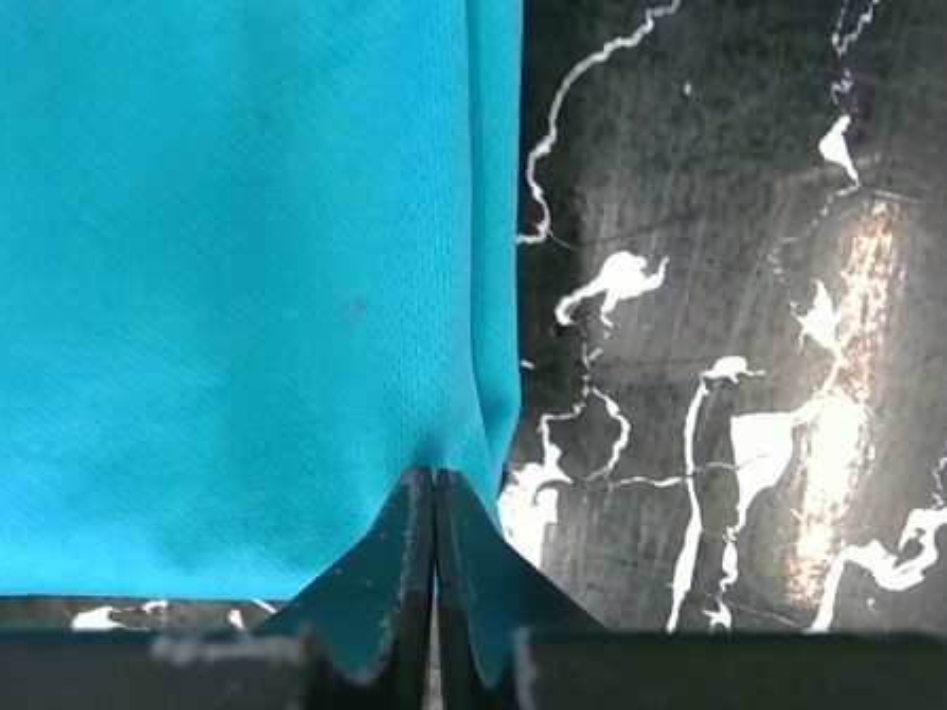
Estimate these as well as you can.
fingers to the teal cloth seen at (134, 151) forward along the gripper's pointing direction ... 4 centimetres
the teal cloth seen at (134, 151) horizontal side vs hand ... left
